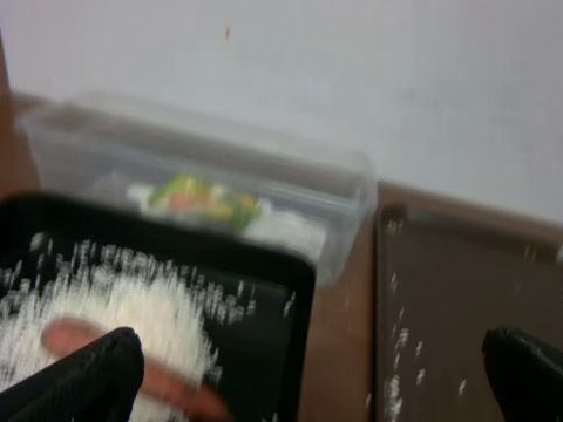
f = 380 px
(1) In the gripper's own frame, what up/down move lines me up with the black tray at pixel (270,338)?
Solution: Move 0.149 m down.
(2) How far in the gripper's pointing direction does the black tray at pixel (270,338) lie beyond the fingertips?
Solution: 0.155 m along the approach axis.
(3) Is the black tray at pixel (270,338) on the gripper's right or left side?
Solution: The answer is left.
